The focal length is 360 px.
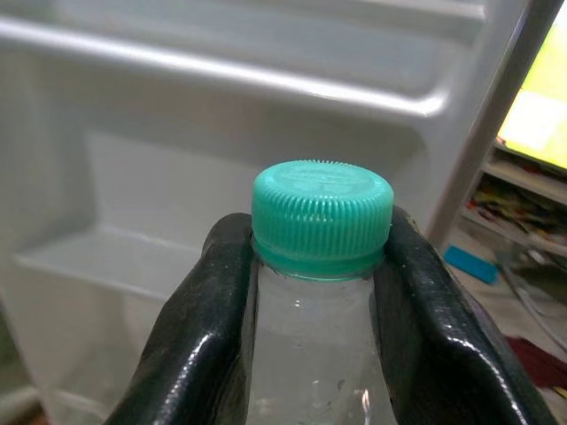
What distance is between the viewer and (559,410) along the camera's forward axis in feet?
3.17

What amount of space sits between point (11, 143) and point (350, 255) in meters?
0.35

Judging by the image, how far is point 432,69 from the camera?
7.47 inches

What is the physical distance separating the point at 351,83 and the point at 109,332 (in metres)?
0.45

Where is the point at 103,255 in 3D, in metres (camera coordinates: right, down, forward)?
(-0.176, 0.045, 0.347)

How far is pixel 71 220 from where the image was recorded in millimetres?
362

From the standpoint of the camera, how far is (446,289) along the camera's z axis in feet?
0.20

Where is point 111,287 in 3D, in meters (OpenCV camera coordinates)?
(-0.156, 0.071, 0.323)

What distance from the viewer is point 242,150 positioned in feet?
0.95

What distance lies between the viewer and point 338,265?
71 mm

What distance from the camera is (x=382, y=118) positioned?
0.21 m

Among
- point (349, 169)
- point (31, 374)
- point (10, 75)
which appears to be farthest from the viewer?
point (31, 374)

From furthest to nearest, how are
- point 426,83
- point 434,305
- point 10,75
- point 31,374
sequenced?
point 31,374
point 10,75
point 426,83
point 434,305

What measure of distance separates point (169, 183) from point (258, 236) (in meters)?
0.27

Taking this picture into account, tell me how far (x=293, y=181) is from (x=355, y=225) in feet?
0.05

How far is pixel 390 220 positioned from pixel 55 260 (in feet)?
1.16

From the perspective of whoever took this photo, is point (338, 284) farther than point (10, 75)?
No

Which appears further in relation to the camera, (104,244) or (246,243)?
(104,244)

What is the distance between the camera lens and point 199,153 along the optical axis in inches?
11.91

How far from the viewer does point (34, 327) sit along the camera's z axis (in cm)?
39.1

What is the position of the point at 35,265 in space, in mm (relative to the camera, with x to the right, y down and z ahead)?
(-229, 52, 328)

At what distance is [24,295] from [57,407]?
19.4cm

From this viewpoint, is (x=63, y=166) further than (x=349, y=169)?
Yes
